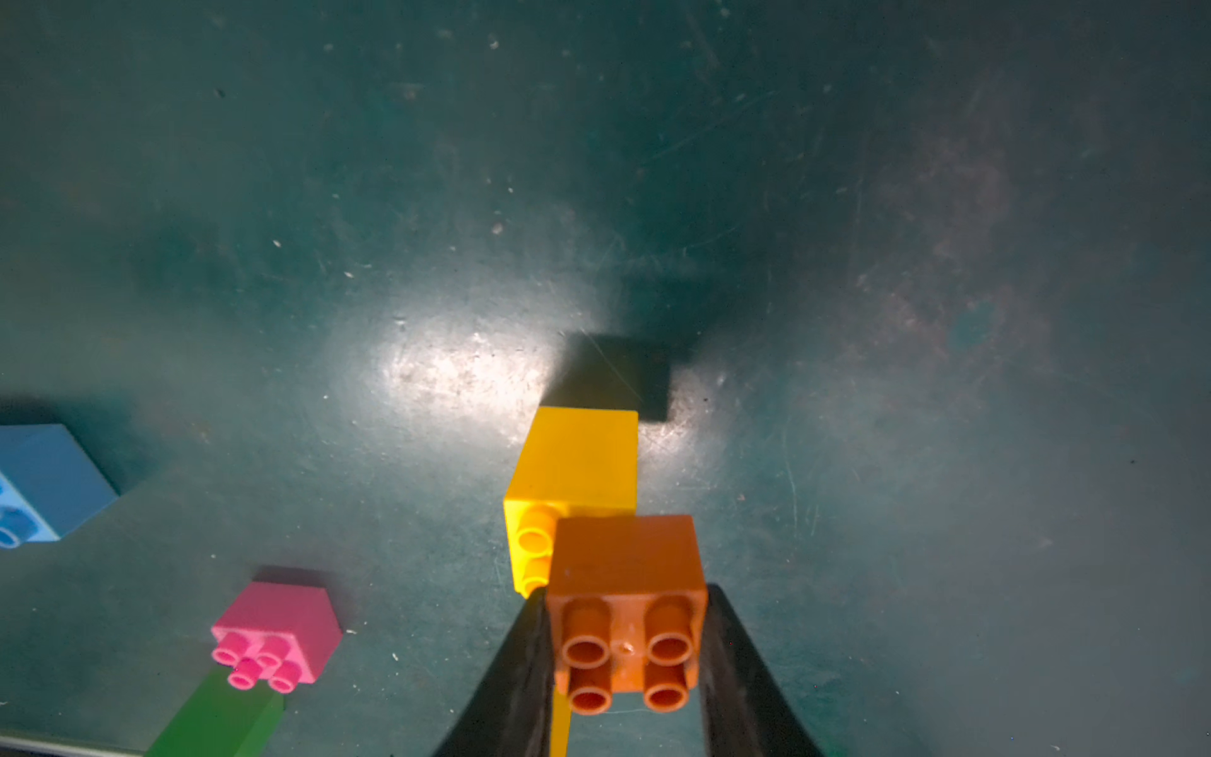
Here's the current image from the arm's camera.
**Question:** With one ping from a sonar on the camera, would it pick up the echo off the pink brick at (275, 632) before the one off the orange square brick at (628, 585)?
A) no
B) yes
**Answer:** A

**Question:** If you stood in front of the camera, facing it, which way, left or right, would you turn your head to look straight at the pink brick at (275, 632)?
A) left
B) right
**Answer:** B

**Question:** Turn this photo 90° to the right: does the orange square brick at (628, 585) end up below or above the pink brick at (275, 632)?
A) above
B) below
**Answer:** B

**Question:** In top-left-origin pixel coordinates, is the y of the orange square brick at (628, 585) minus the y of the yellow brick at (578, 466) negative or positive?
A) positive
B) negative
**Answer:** A

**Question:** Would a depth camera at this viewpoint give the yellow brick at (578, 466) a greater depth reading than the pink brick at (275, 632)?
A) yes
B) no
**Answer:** B

